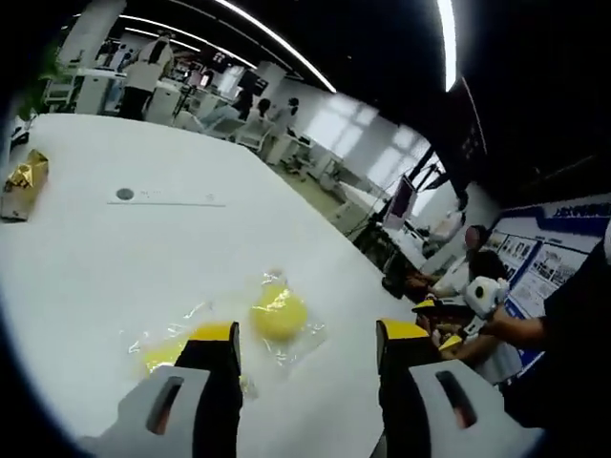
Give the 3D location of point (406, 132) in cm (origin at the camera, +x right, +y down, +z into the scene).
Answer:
(231.3, -232.0, 404.7)

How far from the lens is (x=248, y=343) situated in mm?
228

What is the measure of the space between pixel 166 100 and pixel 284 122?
2.08 metres

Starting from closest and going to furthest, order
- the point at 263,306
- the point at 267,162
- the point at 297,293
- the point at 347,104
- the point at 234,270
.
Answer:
the point at 263,306, the point at 234,270, the point at 297,293, the point at 267,162, the point at 347,104

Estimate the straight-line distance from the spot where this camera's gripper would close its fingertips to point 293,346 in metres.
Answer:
0.19

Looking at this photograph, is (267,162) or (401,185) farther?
(267,162)

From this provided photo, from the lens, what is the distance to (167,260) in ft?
0.81

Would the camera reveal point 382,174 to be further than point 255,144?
Yes

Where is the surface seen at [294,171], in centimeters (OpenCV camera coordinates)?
(-35.5, -136.7, 465.0)

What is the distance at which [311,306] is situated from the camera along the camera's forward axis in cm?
36.1

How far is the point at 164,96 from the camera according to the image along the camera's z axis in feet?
5.56

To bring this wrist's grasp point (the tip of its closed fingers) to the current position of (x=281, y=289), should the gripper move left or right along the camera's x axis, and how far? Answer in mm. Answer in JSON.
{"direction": "left", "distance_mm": 40}

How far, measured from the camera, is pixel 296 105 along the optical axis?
309.6 centimetres

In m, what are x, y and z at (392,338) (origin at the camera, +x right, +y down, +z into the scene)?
(0.038, 0.050, 0.077)

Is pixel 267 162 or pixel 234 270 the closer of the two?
pixel 234 270

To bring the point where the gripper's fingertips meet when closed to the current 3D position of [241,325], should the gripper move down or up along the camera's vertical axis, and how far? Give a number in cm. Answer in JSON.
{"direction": "down", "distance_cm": 8.3}

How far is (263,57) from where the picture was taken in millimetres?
4347

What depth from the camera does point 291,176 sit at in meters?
4.39

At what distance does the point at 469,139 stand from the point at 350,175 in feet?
13.37

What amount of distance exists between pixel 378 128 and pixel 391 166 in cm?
105.0

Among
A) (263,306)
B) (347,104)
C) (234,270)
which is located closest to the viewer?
(263,306)

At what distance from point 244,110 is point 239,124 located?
0.588 ft

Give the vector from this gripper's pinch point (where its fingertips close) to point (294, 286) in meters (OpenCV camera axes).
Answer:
(-0.027, 0.061, 0.258)

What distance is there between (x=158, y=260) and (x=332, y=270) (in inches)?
15.95

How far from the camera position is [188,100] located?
3267 mm

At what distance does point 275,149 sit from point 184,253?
13.067ft

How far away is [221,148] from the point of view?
2.604 feet
